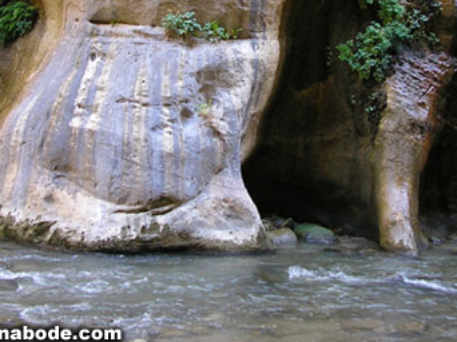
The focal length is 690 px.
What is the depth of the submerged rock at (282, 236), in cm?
786.3
